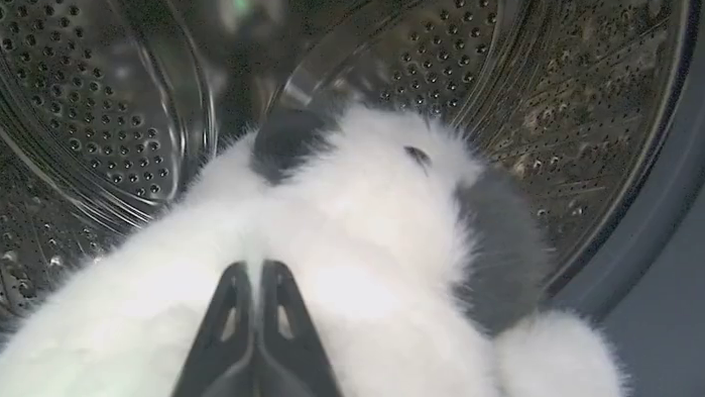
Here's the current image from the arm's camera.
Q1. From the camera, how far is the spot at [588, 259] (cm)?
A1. 22.4 cm

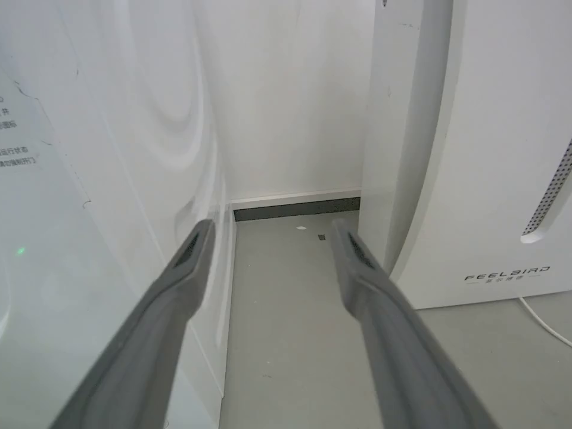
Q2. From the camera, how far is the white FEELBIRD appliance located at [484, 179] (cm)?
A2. 37.3 cm

